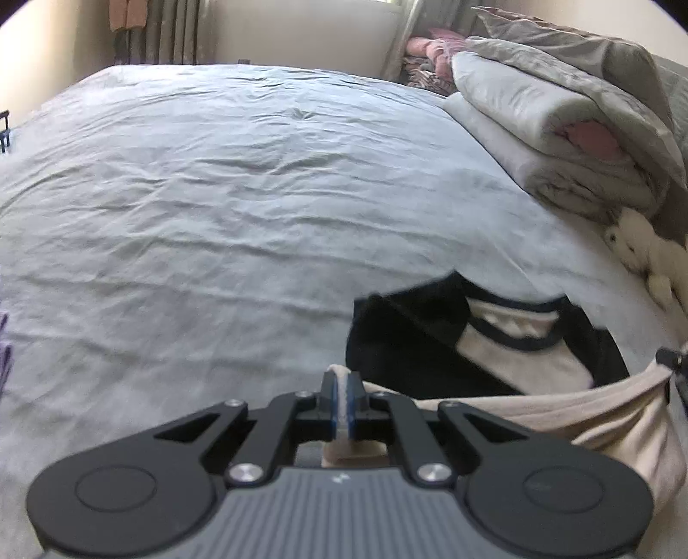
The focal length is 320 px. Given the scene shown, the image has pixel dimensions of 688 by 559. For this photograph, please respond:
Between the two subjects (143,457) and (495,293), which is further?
(495,293)

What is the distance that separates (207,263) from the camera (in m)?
0.26

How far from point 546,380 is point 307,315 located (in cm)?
21.5

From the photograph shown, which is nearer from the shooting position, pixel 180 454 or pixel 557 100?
pixel 180 454

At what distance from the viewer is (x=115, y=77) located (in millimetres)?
776

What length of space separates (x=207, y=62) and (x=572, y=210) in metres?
2.27

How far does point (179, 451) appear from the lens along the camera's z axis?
63 millimetres

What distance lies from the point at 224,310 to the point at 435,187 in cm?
34.9

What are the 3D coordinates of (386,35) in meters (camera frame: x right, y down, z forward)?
(0.316, -1.769, 1.565)

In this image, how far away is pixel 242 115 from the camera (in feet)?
1.71

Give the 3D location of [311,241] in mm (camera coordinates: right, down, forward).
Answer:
(-26, -57, 299)

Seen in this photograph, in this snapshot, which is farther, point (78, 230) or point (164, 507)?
point (78, 230)

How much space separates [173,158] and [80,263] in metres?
0.22

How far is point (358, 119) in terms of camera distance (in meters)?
0.60

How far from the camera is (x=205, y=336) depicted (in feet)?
0.69

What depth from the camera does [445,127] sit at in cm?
70.8

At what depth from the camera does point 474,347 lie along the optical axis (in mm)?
238
